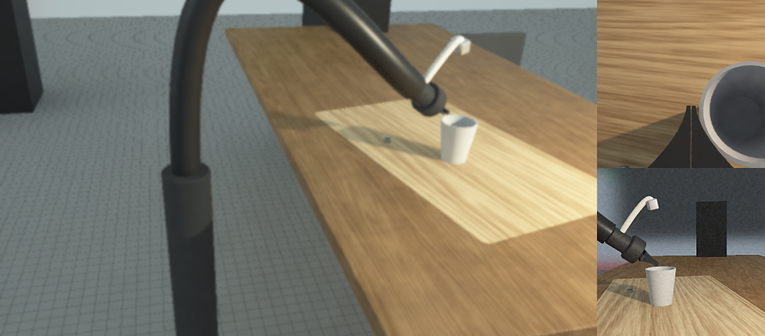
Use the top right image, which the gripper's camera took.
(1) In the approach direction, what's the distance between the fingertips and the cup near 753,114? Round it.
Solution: 4cm.
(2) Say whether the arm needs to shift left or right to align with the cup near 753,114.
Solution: Right, I think.
